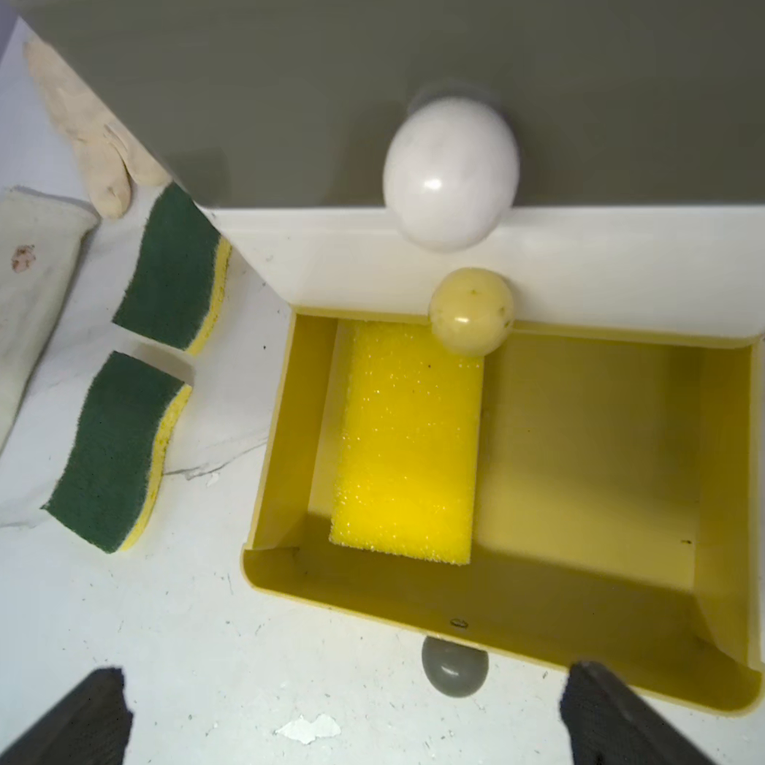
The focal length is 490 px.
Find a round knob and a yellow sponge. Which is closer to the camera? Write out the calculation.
Round knob: pixel (454, 155), depth ≈ 9.7 cm
Yellow sponge: pixel (405, 484), depth ≈ 24.8 cm
Depths: 9.7 < 24.8
Closer to the camera: round knob
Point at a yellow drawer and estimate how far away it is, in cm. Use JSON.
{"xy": [609, 572], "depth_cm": 23.0}
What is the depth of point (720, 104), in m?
0.092
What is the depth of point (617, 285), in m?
0.155
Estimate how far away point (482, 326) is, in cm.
16.0
